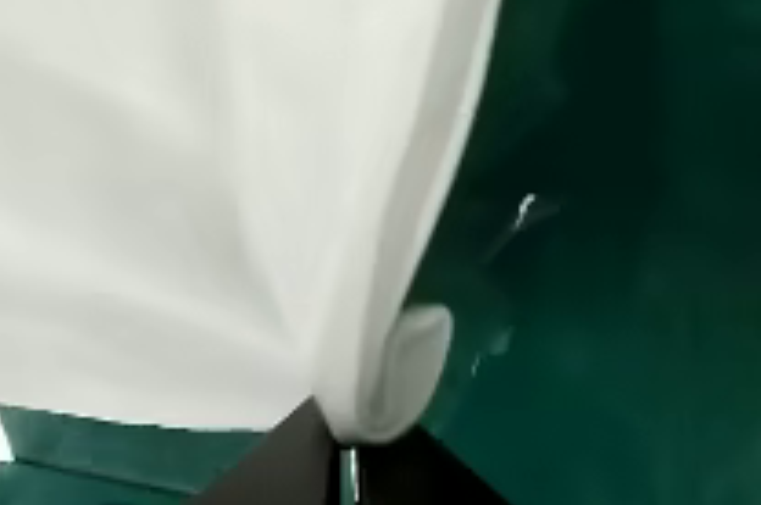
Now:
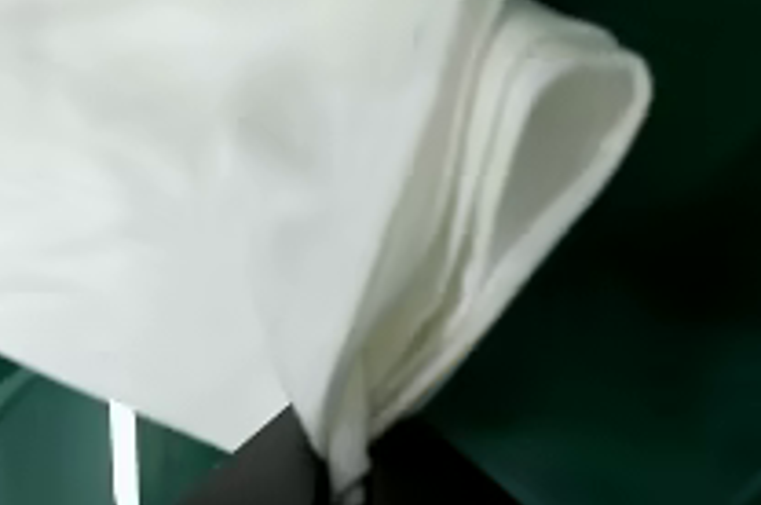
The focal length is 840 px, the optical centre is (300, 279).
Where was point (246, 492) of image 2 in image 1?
on the gripper
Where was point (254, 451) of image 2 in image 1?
on the gripper
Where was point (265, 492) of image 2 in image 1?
on the gripper
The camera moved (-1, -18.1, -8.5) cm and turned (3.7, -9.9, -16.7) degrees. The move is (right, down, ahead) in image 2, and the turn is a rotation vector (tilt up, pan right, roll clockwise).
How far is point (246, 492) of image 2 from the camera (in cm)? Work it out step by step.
In image 1: it moves with the camera, so can't triangulate
Depth ≈ 11.7 cm
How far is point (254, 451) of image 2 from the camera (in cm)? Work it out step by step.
In image 1: it moves with the camera, so can't triangulate
Depth ≈ 13.0 cm
